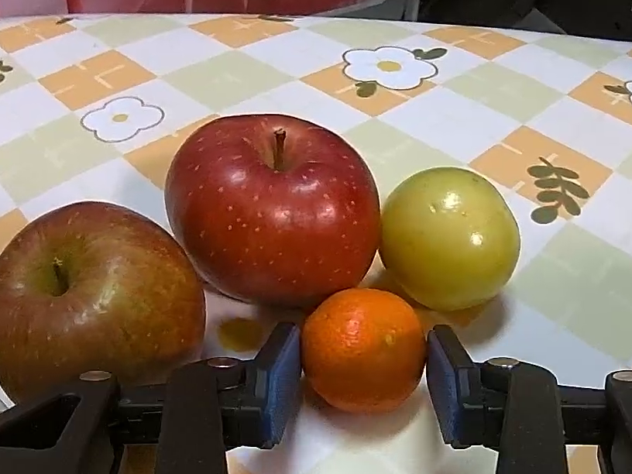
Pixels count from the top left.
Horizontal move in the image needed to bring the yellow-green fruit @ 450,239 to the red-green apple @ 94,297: left.
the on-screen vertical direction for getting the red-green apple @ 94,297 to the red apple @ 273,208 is up
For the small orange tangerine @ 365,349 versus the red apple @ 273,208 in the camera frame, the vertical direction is down.
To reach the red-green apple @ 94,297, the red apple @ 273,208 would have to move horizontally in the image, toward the left.
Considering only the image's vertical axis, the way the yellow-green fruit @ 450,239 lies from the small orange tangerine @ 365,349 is up.
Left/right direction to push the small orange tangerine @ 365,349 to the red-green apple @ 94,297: left.
